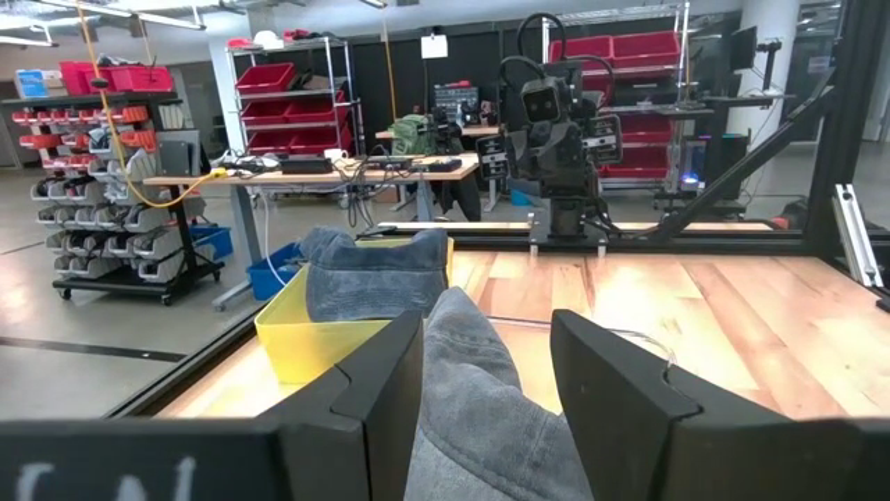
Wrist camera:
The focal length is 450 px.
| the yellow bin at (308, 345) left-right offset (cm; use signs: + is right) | -14 |
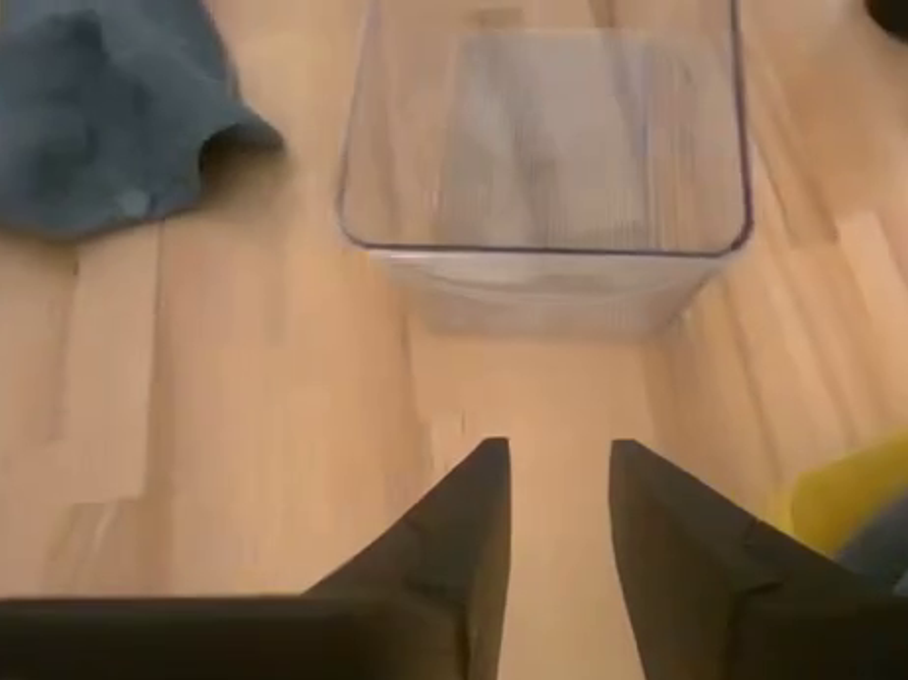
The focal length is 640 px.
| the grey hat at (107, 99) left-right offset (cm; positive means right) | -23 |
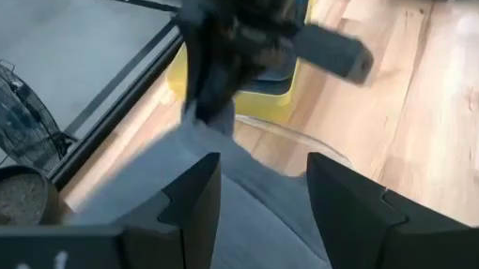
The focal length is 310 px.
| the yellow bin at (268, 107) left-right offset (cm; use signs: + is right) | 3 |
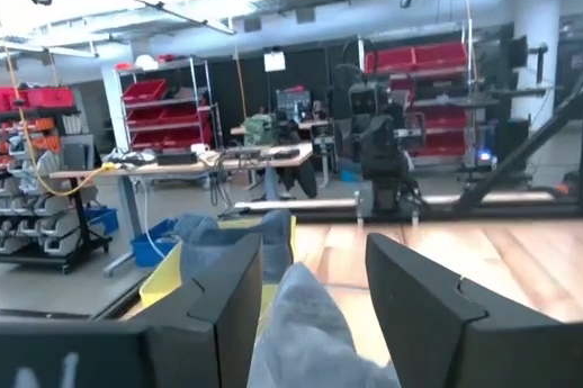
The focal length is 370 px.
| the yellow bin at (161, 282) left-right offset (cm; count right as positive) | -17 |
